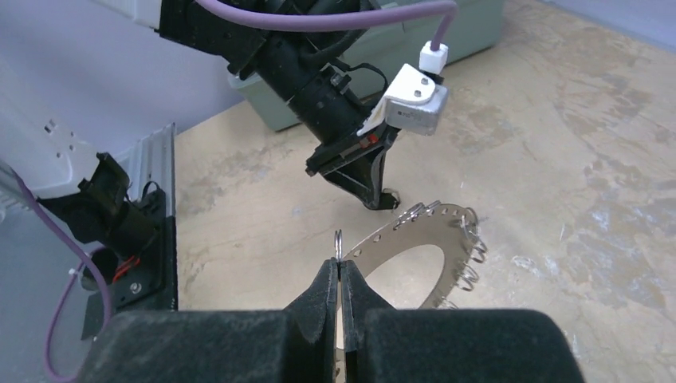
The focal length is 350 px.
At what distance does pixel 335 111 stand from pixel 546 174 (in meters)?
0.249

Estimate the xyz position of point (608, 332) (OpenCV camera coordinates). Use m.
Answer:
(0.215, 0.111, 0.279)

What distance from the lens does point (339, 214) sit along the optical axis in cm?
43.9

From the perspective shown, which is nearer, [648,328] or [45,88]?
[648,328]

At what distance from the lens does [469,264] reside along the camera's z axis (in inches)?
13.83

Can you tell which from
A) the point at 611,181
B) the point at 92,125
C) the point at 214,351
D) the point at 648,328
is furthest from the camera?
the point at 92,125

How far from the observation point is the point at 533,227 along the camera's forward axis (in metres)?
0.351

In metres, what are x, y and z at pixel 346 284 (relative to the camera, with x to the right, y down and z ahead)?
(0.001, 0.028, 0.110)

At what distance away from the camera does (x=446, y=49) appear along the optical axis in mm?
271

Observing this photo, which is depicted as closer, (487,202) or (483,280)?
(483,280)

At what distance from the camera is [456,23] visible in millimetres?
494

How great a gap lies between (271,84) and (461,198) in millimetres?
242

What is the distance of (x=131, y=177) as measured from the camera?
63.4cm

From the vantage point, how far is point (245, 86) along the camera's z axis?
49.4 centimetres

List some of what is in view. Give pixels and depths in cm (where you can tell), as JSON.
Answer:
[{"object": "keyring", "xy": [414, 230]}, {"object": "table", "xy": [271, 207], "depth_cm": 48.2}]

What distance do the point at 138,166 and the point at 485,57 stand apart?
0.646 meters

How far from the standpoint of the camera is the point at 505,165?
0.407m

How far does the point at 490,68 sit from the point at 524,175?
0.707 ft
